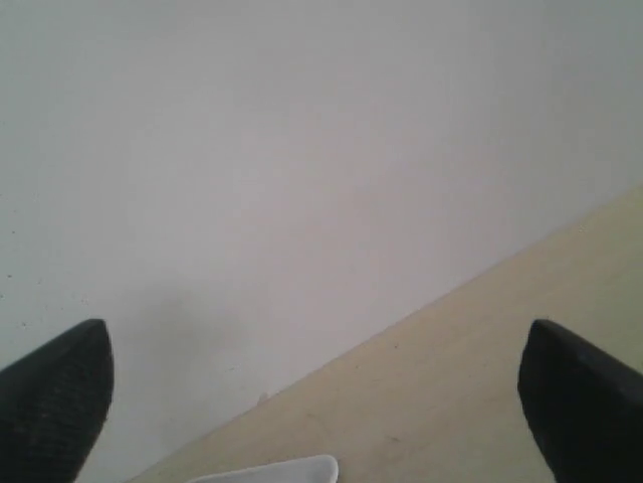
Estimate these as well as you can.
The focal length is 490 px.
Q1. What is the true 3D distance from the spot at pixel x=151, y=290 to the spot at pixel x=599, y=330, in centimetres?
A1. 53.3 centimetres.

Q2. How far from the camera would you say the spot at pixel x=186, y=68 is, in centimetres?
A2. 60.3 centimetres.

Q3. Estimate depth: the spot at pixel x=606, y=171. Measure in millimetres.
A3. 656 millimetres.

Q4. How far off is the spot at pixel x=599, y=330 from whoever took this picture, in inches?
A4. 18.4 inches.

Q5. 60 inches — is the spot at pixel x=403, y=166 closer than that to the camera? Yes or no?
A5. Yes.

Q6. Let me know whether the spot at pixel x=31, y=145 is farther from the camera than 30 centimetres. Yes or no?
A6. Yes.

